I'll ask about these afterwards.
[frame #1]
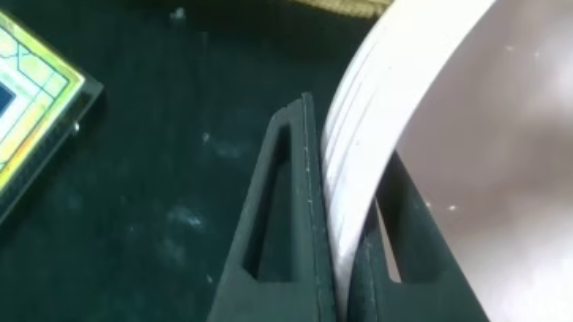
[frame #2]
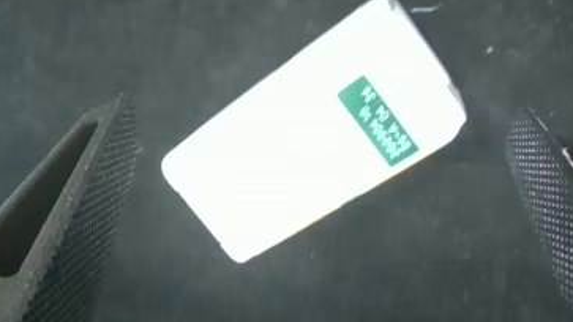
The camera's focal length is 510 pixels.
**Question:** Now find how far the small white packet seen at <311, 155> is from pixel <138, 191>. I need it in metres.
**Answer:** 0.097 metres

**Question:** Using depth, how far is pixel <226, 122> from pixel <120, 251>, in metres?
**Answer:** 0.106 metres

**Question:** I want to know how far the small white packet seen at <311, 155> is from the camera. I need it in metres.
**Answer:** 0.139 metres

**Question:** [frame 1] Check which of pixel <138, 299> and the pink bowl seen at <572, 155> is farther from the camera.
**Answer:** pixel <138, 299>

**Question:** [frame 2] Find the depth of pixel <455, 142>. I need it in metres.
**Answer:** 0.168 metres

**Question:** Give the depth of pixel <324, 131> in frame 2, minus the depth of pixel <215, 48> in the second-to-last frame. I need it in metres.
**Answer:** -0.088 metres

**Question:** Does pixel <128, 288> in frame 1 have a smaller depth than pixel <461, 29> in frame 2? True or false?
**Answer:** false

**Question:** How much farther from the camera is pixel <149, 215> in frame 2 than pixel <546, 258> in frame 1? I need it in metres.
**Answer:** 0.045 metres

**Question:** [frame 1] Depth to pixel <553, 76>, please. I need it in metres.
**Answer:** 0.158 metres

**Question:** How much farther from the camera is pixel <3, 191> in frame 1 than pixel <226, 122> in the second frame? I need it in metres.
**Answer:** 0.069 metres

